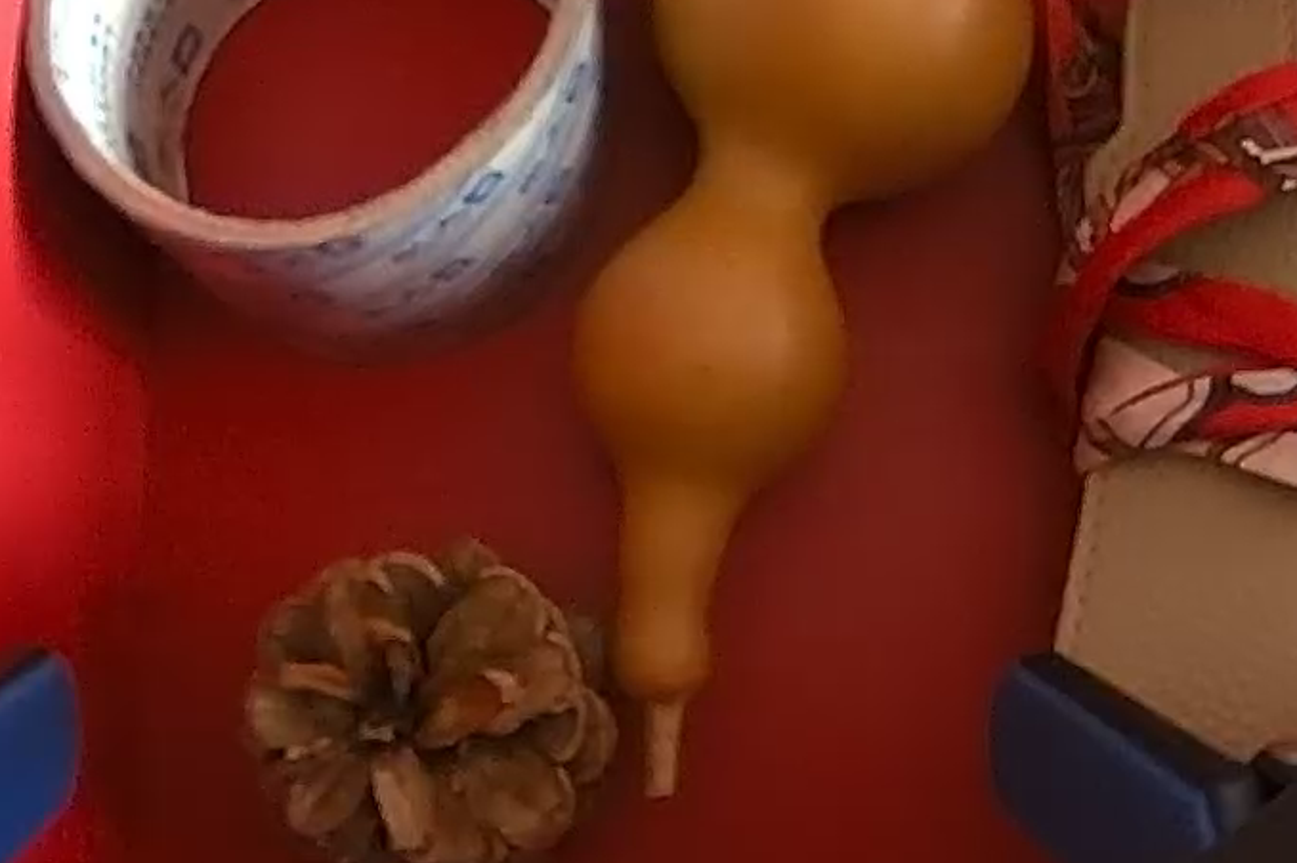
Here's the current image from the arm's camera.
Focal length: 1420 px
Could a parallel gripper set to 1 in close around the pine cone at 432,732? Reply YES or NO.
NO
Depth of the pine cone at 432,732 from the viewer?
17.1 cm
